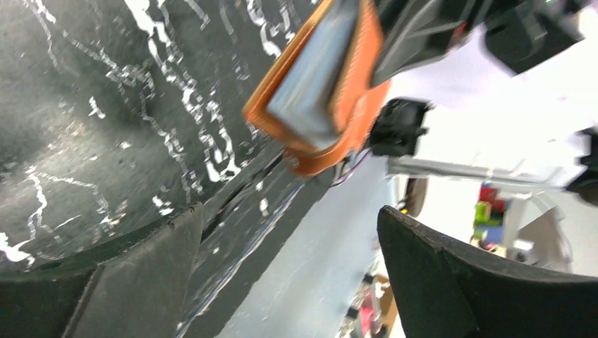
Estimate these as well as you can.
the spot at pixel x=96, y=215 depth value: 23.2 cm
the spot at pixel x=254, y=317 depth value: 42.6 cm
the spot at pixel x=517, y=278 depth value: 5.7 cm
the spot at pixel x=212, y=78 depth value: 30.5 cm
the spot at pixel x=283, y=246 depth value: 46.1 cm
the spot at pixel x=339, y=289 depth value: 68.7 cm
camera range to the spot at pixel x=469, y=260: 7.7 cm
